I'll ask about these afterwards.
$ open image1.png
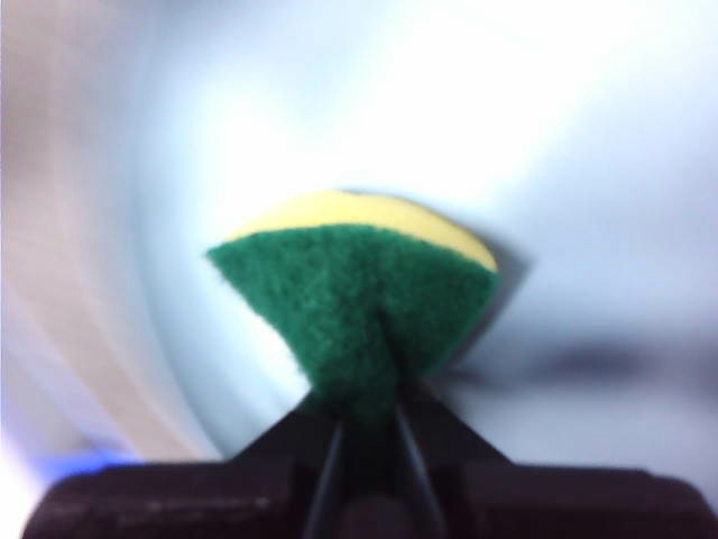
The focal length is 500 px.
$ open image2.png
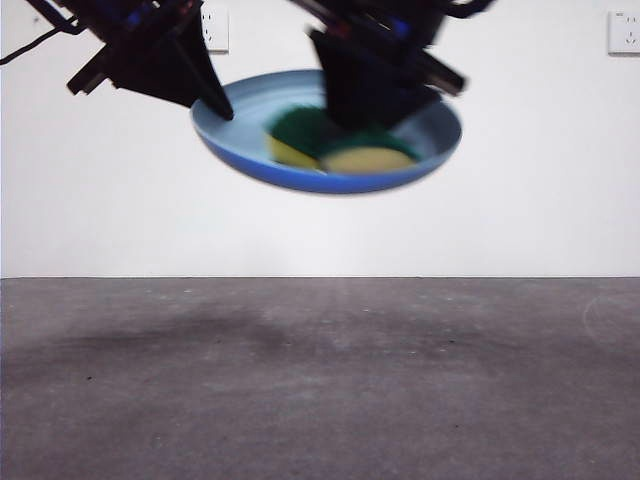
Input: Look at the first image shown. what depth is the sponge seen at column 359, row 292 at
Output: It's roughly 10.7 cm from the lens.
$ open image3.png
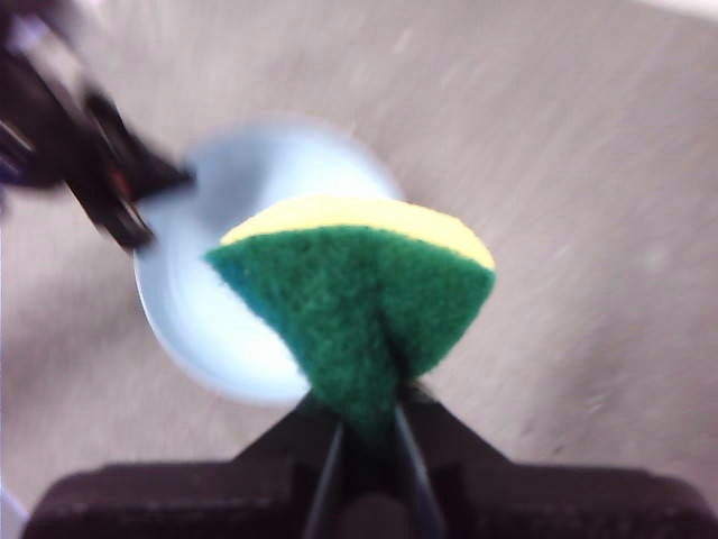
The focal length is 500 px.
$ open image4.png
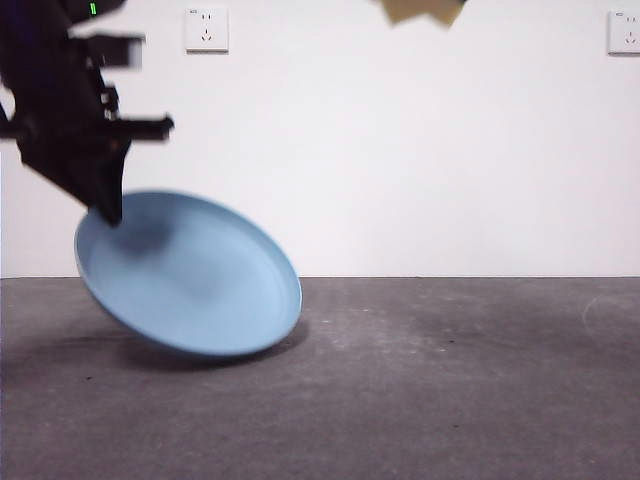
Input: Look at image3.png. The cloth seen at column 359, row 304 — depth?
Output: I'd say 10.0 cm.
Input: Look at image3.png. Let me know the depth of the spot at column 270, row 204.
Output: Approximately 49.2 cm.
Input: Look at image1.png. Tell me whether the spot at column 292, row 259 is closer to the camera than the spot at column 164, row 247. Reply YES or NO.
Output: YES
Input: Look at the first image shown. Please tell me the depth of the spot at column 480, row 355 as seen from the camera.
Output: 14.1 cm from the camera.
